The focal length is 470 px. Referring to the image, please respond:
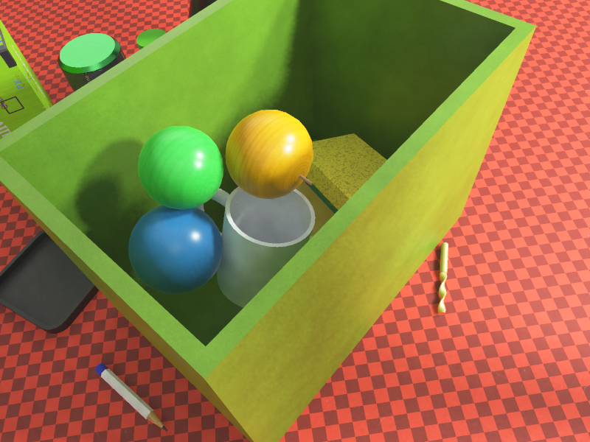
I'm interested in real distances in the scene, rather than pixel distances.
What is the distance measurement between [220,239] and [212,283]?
0.439 ft

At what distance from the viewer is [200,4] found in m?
0.435

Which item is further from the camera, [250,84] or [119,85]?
[250,84]

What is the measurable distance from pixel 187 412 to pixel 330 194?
224 mm

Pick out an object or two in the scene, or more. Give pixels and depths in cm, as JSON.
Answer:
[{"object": "ball", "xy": [175, 249], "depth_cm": 31.0}, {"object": "tray", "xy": [45, 286], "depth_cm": 47.1}, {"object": "mug", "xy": [262, 224], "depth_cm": 39.3}]

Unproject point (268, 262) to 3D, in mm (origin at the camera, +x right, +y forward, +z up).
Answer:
(-19, 330, -29)

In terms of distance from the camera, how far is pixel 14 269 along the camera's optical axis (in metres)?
0.485

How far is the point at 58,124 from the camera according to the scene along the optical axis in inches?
11.57

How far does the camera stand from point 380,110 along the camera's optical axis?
0.452 metres

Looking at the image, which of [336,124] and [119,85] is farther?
[336,124]

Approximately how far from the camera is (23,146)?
284 millimetres

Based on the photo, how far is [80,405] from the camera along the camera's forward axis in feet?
1.331

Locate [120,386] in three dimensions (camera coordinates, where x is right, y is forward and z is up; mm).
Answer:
(-151, 404, -143)

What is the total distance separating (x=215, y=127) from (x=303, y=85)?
12.1 centimetres

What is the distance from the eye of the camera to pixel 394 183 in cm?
25.1

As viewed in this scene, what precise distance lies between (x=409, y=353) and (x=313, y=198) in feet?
0.580

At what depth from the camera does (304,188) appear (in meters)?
0.480

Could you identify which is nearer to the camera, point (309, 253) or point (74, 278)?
point (309, 253)
